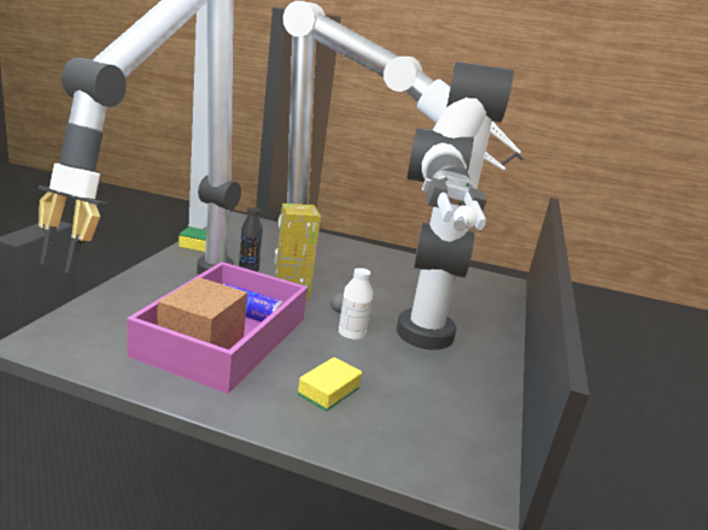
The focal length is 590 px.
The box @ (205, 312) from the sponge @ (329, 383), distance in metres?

They're about 0.238 m apart.

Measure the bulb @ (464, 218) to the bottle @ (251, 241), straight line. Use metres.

I get 0.675 m.

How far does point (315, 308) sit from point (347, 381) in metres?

My estimate is 0.317 m.

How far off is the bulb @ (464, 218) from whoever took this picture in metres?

It's about 0.786 m away.

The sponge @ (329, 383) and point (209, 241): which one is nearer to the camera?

The sponge @ (329, 383) is closest.

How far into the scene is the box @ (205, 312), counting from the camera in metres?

Its depth is about 0.967 m.

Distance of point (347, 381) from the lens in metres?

About 0.960 m from the camera.

